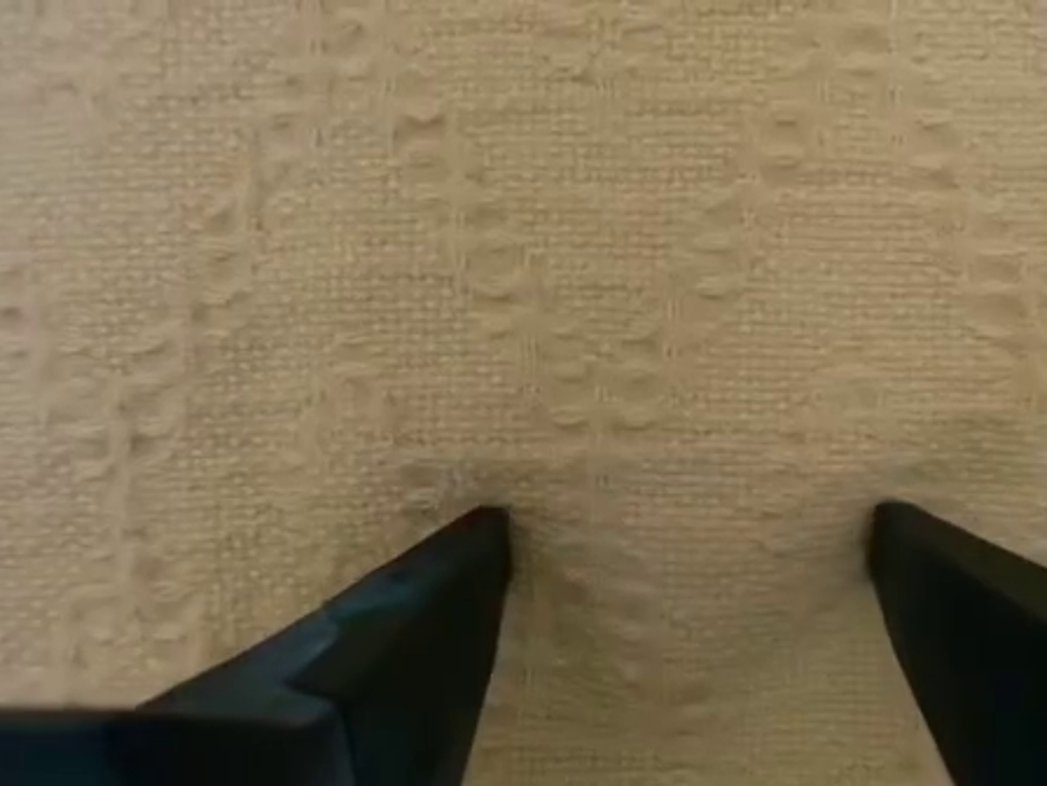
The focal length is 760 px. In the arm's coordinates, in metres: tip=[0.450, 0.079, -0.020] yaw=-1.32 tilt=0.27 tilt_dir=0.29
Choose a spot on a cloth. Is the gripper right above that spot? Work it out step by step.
Cloth: pixel (688, 543)
Going straight down, the gripper lands at: (693, 553)
Gap right in the image ≈ -0.001 m
Gap up in the image ≈ 0.002 m
Image right, in the arm's axes = (cos(yaw), sin(yaw)) = (cos(-1.32), sin(-1.32)) = (0.248, -0.969)
Image up, in the arm's axes = (-sin(yaw), cos(yaw)) = (0.969, 0.248)
Move = gap right × image right + gap up × image up = -0.001 × (0.248, -0.969) + 0.002 × (0.969, 0.248) = (0.002, 0.001) m
New position = tip + move = (0.450, 0.079) + (0.002, 0.001) = (0.452, 0.080) m
Distance to move = √(0.002² + 0.001²) = 0.002 m
Lined up (within 0.02 m)? 0.002 < 0.02, so yes
